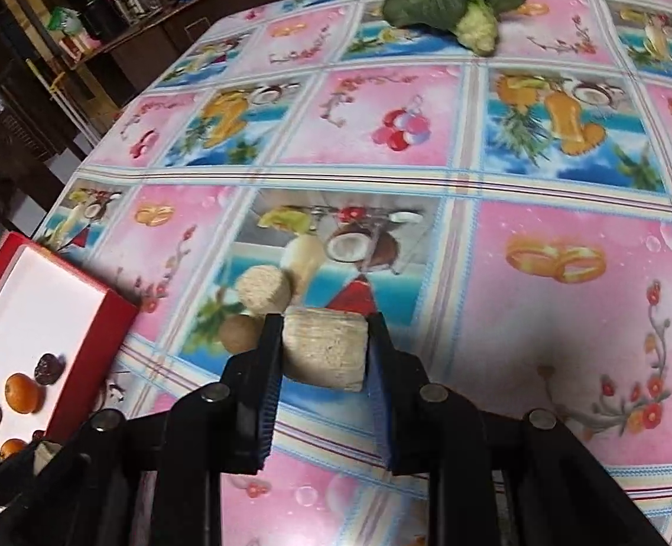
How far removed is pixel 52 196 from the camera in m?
0.950

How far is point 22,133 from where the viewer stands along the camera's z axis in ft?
8.274

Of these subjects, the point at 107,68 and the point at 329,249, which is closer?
the point at 329,249

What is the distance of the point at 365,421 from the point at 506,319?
0.077 m

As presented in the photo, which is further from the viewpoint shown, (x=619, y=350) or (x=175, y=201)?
(x=175, y=201)

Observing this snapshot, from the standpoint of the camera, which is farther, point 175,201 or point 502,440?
point 175,201

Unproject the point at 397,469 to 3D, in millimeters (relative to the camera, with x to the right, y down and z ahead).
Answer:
(13, 42, 69)

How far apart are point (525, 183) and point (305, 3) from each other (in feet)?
1.376

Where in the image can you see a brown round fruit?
(240, 334)

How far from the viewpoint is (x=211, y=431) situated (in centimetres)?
6.8

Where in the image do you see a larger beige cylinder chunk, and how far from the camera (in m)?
(325,347), 0.112 m

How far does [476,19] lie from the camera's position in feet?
0.756

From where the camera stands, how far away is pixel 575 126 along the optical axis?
189 mm

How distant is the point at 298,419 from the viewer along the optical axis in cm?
15.8

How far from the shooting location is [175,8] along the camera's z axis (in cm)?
103.9

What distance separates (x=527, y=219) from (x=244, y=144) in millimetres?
224

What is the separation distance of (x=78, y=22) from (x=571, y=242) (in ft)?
6.883

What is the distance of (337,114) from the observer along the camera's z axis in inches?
10.38

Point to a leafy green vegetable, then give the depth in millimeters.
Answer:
[461,0], 227 millimeters

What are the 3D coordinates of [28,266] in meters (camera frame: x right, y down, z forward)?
(-0.332, 0.003, 0.291)
